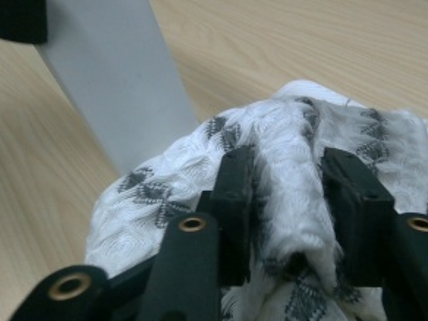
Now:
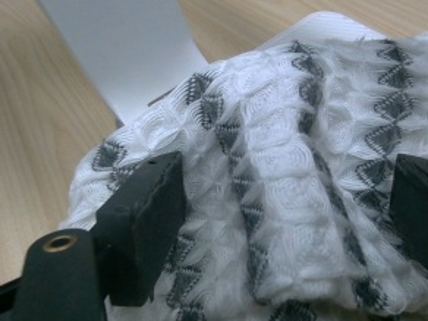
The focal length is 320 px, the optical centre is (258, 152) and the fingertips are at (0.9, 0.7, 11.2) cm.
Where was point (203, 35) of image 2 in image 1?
[191, 102]
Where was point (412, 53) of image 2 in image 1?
[389, 118]
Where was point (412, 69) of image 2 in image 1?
[388, 128]
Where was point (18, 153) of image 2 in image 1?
[22, 228]
